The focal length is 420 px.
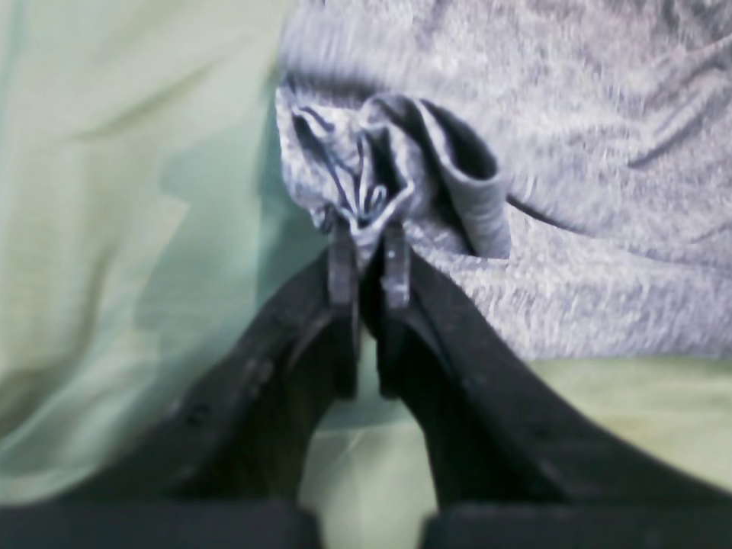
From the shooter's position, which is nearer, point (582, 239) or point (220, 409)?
point (220, 409)

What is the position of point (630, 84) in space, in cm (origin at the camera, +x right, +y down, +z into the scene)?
(11.7, -8.4, 18.0)

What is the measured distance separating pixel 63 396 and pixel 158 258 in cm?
5.4

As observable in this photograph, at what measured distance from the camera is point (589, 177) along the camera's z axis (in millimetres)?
166

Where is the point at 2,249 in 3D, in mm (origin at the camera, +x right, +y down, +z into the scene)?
(-123, -8, 141)

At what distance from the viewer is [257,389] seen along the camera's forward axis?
2.63 inches

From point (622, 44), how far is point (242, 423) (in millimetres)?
218

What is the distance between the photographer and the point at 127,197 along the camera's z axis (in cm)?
15.2

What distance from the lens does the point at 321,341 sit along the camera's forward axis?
85 millimetres

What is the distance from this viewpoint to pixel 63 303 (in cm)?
14.1

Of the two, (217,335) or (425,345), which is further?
(217,335)

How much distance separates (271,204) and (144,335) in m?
0.07

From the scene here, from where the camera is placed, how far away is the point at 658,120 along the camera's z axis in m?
0.18

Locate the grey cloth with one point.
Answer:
(365,191)

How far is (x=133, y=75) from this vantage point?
0.532 ft

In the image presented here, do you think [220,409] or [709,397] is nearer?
[220,409]

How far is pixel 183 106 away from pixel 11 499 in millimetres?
145

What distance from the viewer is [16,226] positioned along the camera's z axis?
14.3 cm
